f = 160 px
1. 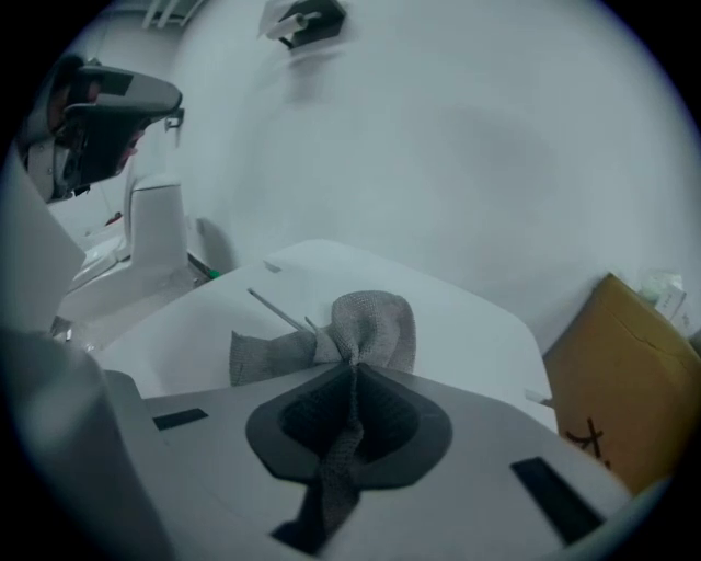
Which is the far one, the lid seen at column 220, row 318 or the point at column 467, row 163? The point at column 467, row 163.
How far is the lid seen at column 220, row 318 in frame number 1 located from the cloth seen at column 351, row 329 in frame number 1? 125 millimeters.
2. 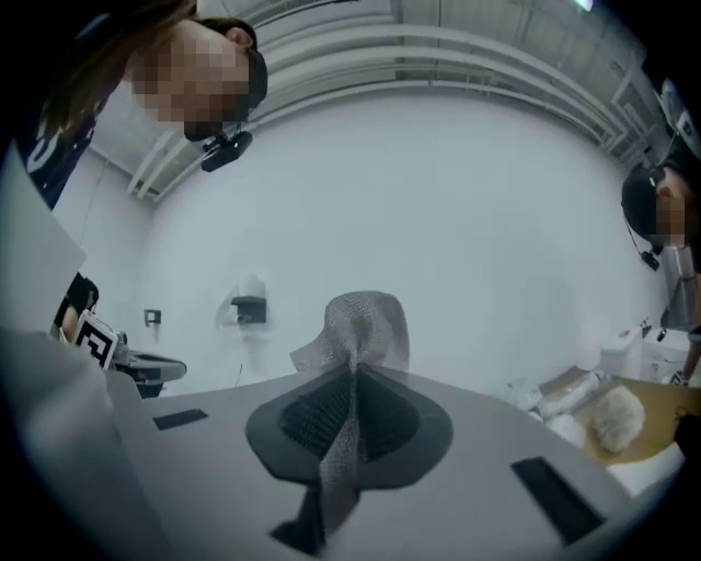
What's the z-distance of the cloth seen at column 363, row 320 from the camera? 118 millimeters.
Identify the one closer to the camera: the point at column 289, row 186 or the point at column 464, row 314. The point at column 464, row 314.
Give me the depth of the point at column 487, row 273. 494 millimeters.
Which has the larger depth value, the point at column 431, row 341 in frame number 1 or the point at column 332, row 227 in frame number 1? The point at column 332, row 227 in frame number 1.
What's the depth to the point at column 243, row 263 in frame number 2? 731 millimeters.
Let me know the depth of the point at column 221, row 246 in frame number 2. 804 millimeters.
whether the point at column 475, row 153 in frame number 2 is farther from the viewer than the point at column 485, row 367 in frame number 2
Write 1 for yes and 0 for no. 1
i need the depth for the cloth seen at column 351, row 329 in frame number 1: 119 millimeters.
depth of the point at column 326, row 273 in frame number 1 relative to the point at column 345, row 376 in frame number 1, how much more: 122 millimeters.
